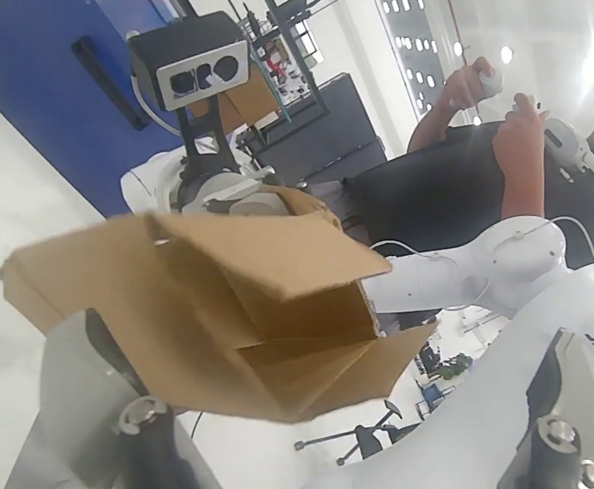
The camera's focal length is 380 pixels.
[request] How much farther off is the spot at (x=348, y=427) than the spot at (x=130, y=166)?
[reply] 6.8 feet.
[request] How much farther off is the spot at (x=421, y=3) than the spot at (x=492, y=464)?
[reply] 19.8 feet.
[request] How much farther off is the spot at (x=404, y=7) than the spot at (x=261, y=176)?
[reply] 19.9 feet.
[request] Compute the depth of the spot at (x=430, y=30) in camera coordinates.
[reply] 21.2 feet.
